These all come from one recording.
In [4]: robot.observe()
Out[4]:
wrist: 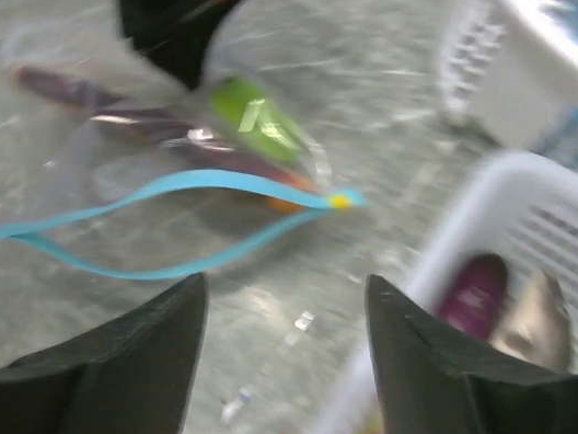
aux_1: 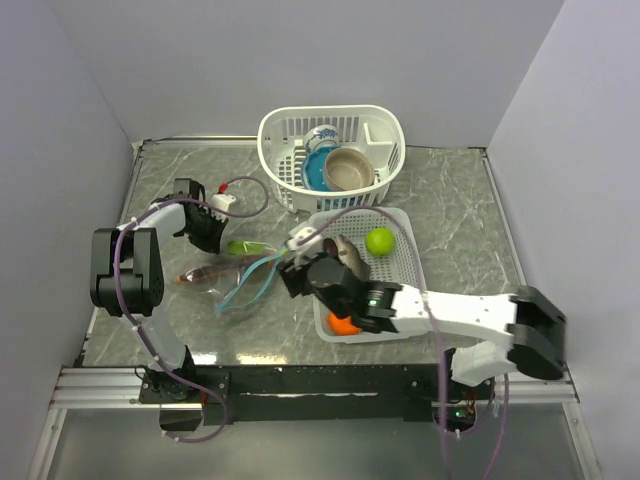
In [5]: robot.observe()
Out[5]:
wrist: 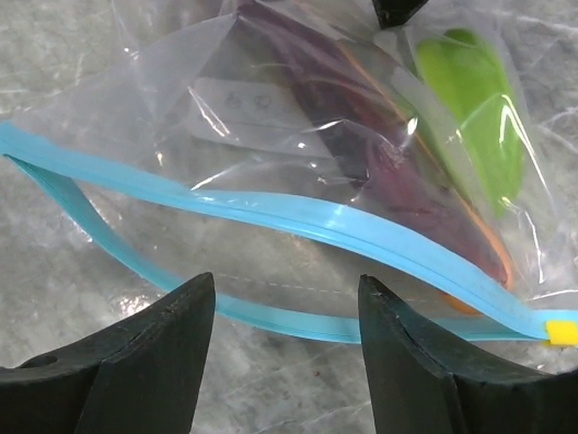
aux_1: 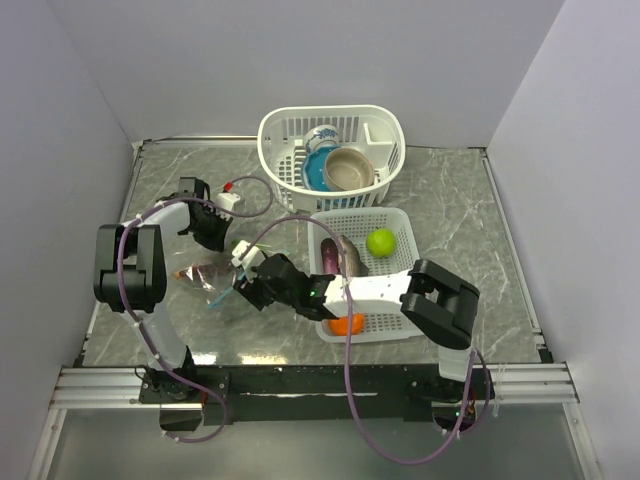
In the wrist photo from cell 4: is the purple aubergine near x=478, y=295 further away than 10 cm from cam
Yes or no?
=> yes
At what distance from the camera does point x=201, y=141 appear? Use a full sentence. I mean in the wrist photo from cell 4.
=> The z-distance from the camera to point x=201, y=141 is 36.6 cm.
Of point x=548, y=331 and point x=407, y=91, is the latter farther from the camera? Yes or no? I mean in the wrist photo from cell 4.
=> yes
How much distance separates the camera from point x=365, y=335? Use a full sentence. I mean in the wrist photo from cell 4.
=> Seen from the camera, point x=365, y=335 lies at a depth of 33.1 cm.
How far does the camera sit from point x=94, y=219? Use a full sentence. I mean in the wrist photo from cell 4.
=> The estimated depth of point x=94, y=219 from the camera is 36.4 cm.
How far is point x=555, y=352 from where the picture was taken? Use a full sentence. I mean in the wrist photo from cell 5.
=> From the lens, point x=555, y=352 is about 22.4 cm away.
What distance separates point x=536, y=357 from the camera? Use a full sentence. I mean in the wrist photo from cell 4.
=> The camera depth at point x=536, y=357 is 28.1 cm.
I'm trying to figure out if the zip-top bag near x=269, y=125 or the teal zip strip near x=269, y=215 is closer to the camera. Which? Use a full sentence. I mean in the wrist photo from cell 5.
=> Of the zip-top bag near x=269, y=125 and the teal zip strip near x=269, y=215, the one in front from the camera's view is the teal zip strip.
